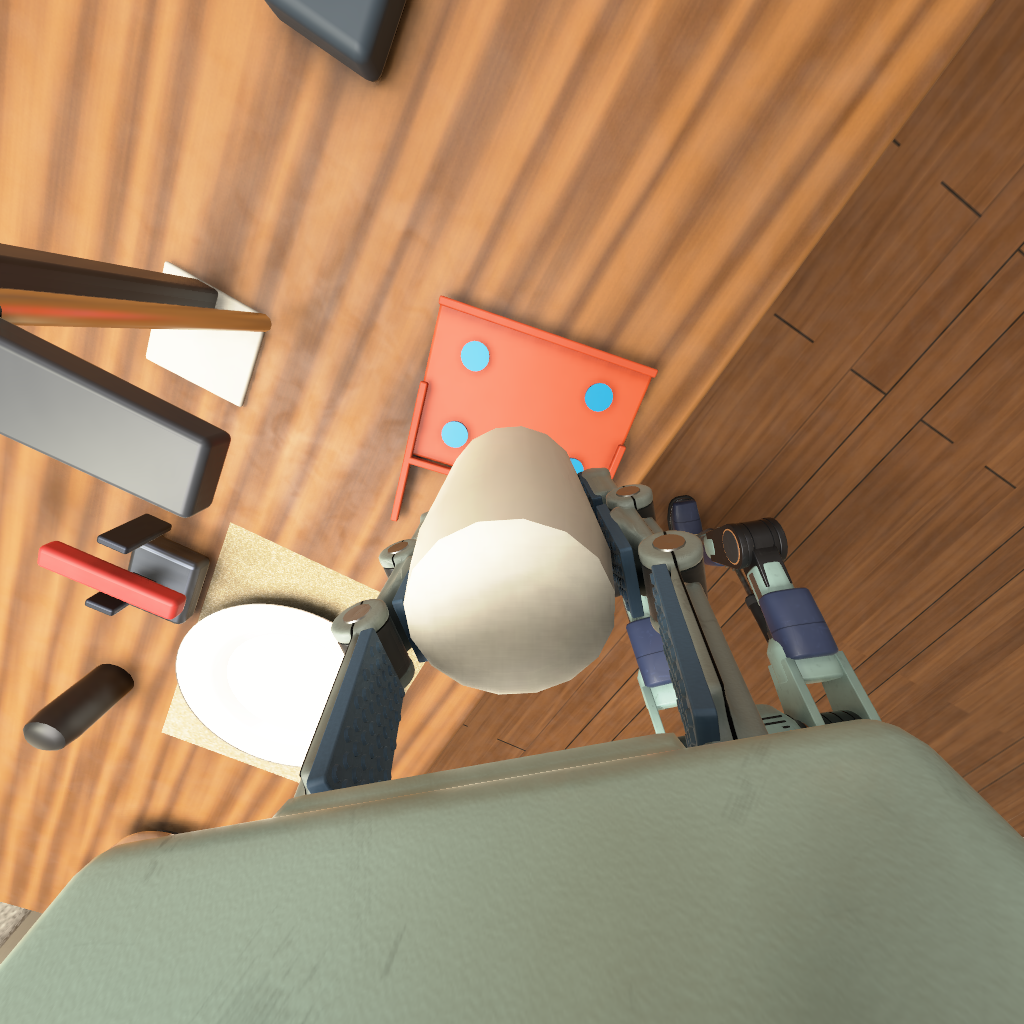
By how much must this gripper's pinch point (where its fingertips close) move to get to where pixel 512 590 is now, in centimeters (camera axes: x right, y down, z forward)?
(-0.3, 1.0, -7.4)

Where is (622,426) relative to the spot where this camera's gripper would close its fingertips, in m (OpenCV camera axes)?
(0.113, -0.098, 0.261)

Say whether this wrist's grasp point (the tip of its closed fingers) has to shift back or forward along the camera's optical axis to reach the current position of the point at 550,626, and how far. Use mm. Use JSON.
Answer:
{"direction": "back", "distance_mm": 70}

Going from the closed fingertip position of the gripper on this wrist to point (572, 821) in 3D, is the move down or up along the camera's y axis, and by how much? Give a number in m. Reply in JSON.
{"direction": "down", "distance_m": 0.020}

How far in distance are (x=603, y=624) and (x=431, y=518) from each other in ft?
0.175

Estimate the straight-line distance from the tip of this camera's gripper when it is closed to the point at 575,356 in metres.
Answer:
0.292

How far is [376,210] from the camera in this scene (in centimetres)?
37.2

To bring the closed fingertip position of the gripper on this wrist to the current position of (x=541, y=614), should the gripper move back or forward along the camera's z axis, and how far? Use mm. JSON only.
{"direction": "back", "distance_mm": 71}

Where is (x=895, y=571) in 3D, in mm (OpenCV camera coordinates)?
(1297, 201, 1395)

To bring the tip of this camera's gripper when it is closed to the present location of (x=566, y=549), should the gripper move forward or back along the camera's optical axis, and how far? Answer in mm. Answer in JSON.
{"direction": "back", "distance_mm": 75}

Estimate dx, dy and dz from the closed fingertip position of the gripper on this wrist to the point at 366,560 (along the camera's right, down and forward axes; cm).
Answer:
(-18.3, 5.2, 34.2)

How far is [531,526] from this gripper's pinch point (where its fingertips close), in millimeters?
76

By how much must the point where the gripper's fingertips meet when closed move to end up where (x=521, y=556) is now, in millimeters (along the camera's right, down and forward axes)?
(-1, 2, -77)

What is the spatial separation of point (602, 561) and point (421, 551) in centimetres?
4.5

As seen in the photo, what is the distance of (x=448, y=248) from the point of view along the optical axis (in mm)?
382

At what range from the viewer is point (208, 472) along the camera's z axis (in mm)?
198

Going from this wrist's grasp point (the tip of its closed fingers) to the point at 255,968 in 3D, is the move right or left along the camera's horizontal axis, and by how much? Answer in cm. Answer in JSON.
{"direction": "left", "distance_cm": 2.4}

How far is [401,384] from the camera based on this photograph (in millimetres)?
430

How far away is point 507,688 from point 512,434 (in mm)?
97

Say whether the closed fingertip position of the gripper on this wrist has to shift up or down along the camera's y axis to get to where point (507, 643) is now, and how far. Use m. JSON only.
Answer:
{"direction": "down", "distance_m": 0.024}
